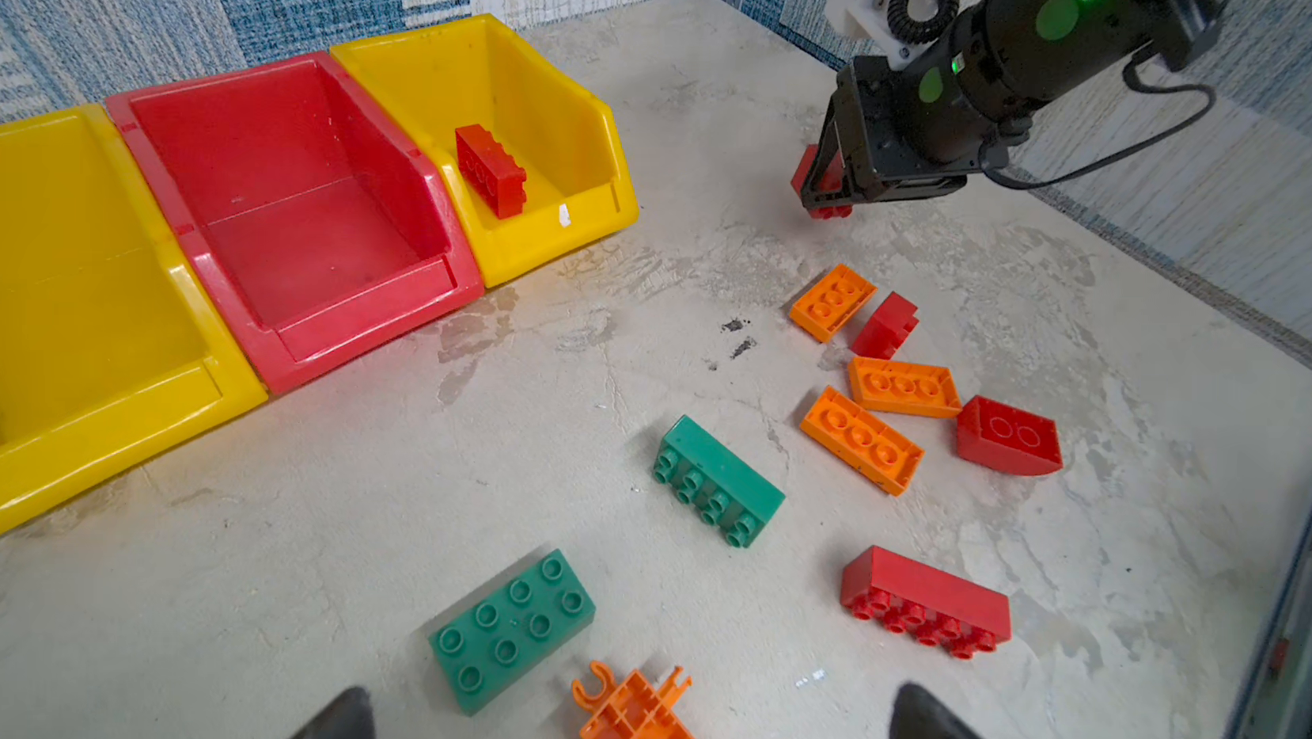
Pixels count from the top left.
<question>If a wiper moved rightward across the whole photo, which would it pass later, the green brick seen at (510,632) or the orange brick seen at (847,431)?</question>
<answer>The orange brick</answer>
<question>In a swap of the orange brick seen at (847,431) and the green brick seen at (510,632), is the green brick seen at (510,632)'s trip across the image toward the right or left?</question>
<answer>Right</answer>
<question>Is the orange plate seen at (894,388) closer to the image's right edge than to its left edge?</question>
<answer>Yes</answer>
<question>Is the orange plate seen at (894,388) more or less of a hazard to an arm working on the left side of the view than to one on the right?</question>
<answer>Less</answer>
